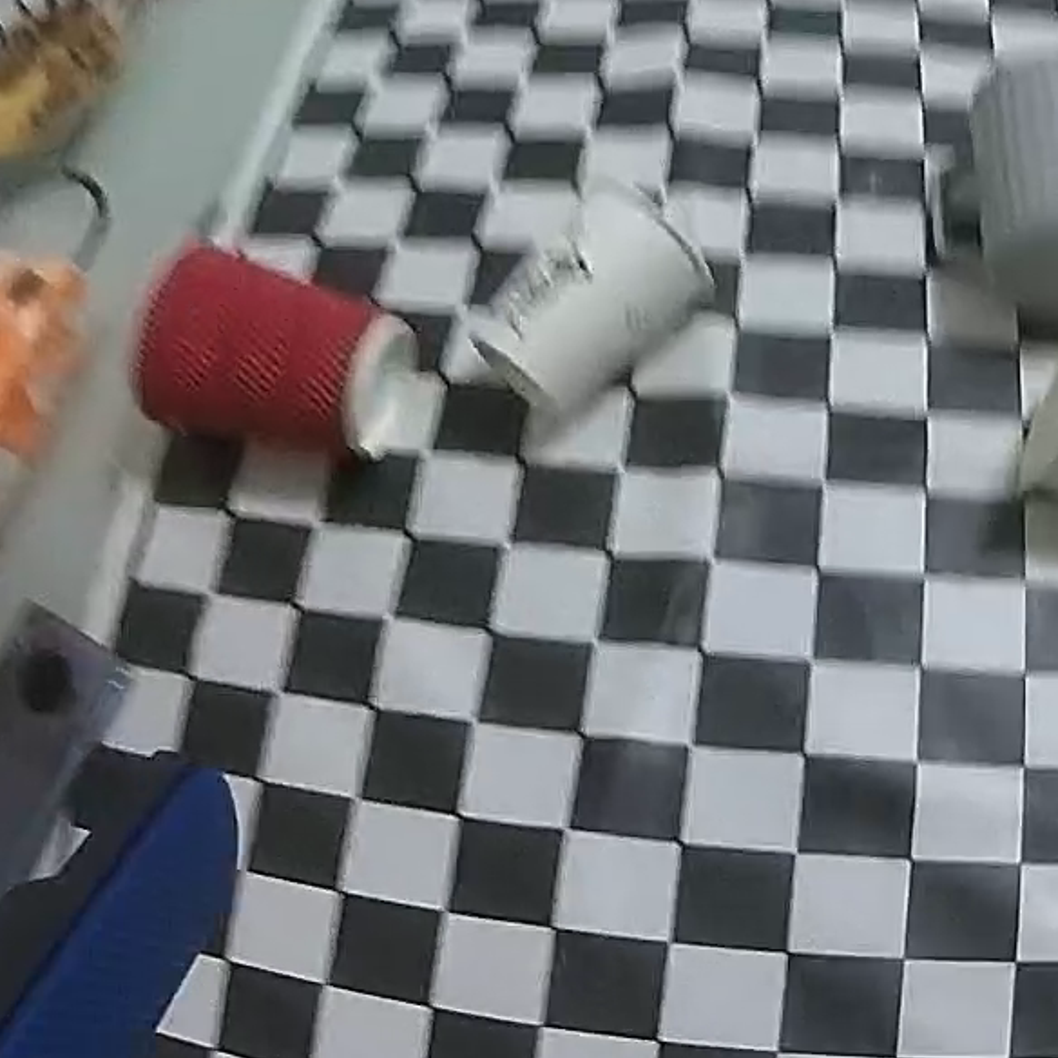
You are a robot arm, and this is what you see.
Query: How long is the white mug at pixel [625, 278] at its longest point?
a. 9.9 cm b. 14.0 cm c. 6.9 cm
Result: a.
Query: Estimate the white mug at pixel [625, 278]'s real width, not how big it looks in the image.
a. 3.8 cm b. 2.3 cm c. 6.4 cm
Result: c.
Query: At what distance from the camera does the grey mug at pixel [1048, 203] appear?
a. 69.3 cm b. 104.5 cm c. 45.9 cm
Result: c.
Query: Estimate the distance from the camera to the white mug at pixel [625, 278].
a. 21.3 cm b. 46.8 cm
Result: b.
